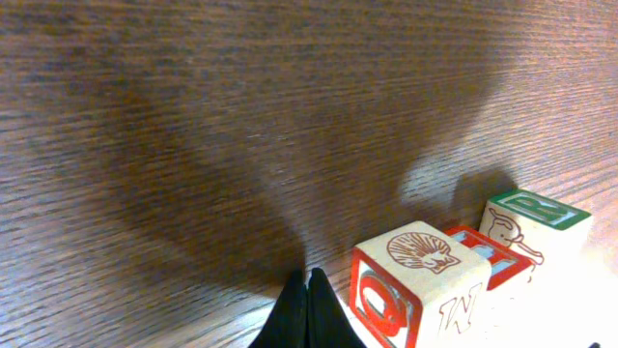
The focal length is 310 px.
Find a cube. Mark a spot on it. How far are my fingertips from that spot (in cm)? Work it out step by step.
Where the fingertips would meet: pixel (306, 286), depth ≈ 9.5 cm
Cube: pixel (419, 274), depth ≈ 9.0 cm
Ahead = object depth - fingertip depth = 9.0 - 9.5 = -0.5 cm
Right of the fingertips ≈ 3.3 cm
Down from the fingertips ≈ -0.5 cm
Total distance = sqrt(ahead^2 + right^2 + down^2) = sqrt((-0.5)^2 + 3.3^2 + (-0.5)^2) = 3.4 cm
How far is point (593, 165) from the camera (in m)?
0.198
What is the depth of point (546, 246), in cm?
12.2
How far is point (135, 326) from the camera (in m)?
0.074
